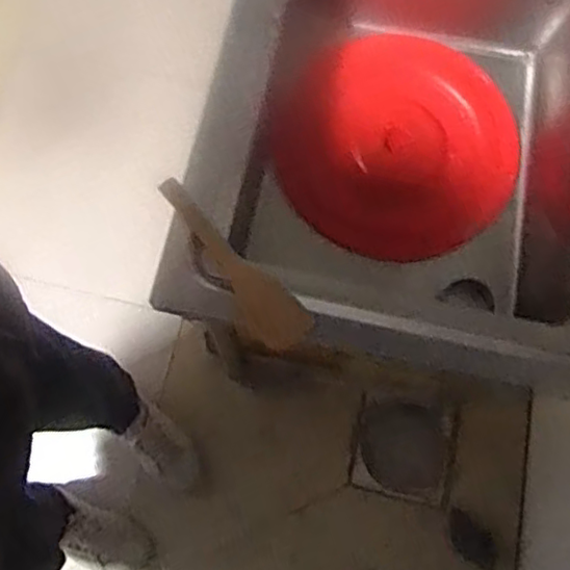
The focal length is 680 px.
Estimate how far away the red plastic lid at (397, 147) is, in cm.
107.8
